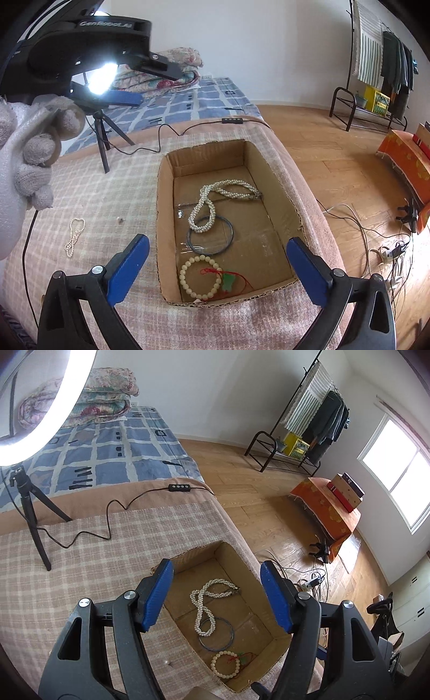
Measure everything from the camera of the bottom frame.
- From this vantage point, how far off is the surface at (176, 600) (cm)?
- 27.6cm.
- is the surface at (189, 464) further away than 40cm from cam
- Yes.
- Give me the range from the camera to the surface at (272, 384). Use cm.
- 134.3cm.
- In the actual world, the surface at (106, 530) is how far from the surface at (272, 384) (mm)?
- 2082mm.
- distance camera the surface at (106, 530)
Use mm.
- 313mm.
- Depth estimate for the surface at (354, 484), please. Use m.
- 1.270m.
